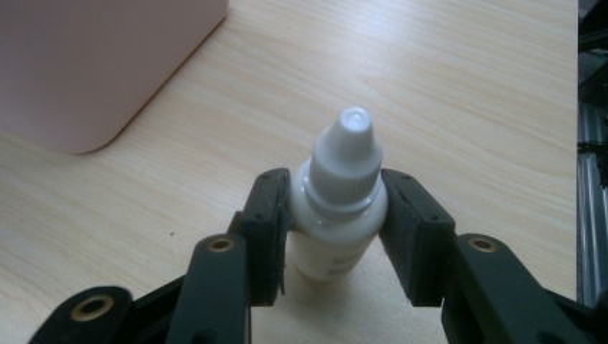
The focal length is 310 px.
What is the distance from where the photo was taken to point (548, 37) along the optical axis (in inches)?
9.05

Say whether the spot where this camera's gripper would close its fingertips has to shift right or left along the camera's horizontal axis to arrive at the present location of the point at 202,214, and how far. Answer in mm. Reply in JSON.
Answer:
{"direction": "left", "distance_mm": 56}

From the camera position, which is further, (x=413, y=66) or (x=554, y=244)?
(x=413, y=66)

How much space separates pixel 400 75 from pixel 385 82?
1.3 cm

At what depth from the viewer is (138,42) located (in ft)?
0.485

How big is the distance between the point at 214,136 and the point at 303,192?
0.104m

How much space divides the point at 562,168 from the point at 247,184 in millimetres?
177

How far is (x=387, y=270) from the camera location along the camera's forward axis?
0.142 m

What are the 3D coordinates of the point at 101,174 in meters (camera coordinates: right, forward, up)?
(-0.100, 0.153, -0.001)

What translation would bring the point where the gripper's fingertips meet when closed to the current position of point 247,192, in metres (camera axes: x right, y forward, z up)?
(-0.036, 0.042, -0.002)

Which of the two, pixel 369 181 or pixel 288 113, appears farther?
pixel 288 113

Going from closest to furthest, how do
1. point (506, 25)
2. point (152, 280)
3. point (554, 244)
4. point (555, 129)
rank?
point (152, 280)
point (554, 244)
point (555, 129)
point (506, 25)

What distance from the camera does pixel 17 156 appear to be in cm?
15.4

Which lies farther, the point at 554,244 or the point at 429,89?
the point at 429,89

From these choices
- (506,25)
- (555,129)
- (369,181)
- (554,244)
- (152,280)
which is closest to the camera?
(369,181)

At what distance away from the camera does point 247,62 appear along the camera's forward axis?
195 mm

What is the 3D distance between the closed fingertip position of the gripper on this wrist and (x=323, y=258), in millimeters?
29

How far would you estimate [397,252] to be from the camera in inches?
3.30

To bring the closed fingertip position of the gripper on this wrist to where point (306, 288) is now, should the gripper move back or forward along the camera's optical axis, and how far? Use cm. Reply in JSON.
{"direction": "forward", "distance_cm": 2.3}

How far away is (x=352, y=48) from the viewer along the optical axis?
0.683 feet

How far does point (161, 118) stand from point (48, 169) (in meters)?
0.059

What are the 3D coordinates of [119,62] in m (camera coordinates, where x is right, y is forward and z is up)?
(-0.085, 0.143, 0.051)

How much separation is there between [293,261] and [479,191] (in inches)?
4.24

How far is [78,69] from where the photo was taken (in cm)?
12.5

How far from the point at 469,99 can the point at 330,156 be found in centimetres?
17.2

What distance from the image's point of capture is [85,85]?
5.18 inches

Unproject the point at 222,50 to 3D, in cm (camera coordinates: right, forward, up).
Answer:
(-5.1, 19.8, 7.8)
